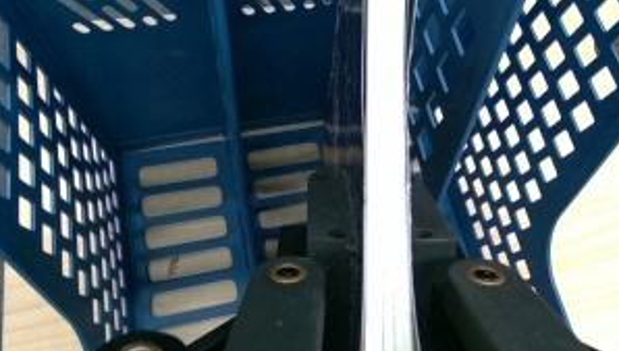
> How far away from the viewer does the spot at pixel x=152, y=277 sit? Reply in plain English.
Roughly 32.1 centimeters from the viewpoint.
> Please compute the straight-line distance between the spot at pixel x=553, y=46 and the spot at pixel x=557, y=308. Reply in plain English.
The distance is about 28.5 centimeters.
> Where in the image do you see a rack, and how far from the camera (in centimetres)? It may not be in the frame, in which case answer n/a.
x=142, y=59, 25.7 centimeters
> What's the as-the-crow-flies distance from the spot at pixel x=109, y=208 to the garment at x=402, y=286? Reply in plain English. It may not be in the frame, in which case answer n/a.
n/a
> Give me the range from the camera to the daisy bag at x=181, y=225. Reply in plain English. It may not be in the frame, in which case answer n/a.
n/a
